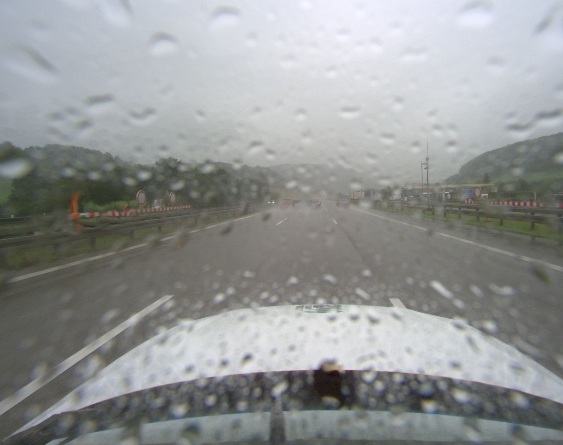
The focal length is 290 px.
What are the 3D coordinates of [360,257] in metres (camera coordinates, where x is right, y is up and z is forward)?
(2.02, -0.86, 7.06)

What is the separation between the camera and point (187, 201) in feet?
65.9

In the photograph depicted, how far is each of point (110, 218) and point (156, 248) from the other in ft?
9.64

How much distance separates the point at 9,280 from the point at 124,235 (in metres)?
8.49

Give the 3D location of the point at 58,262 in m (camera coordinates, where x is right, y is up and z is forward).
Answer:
(-5.67, -0.96, 8.23)

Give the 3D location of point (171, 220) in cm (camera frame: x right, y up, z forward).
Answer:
(-544, 17, 1522)

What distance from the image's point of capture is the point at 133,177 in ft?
48.5

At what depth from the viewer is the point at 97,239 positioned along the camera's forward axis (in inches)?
500

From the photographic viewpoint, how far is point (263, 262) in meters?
7.01

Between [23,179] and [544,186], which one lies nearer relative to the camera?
[544,186]

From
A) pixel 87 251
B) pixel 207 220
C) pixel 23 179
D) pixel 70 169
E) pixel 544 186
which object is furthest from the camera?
pixel 70 169

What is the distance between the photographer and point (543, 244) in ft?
38.9

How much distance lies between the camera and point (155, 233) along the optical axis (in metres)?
13.5

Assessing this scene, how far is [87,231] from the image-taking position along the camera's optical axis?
1222 cm

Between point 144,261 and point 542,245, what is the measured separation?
18586 millimetres

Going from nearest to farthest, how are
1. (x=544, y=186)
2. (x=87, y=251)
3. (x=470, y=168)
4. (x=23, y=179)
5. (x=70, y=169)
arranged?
(x=87, y=251)
(x=544, y=186)
(x=470, y=168)
(x=23, y=179)
(x=70, y=169)

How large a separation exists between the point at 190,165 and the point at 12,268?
69312 millimetres

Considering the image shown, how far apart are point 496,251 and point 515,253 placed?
48 centimetres

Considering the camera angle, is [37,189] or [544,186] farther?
[37,189]

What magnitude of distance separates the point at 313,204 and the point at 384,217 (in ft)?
45.1

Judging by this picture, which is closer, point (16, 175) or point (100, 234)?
point (100, 234)

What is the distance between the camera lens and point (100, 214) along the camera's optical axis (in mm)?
12443

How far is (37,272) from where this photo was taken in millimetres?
7060
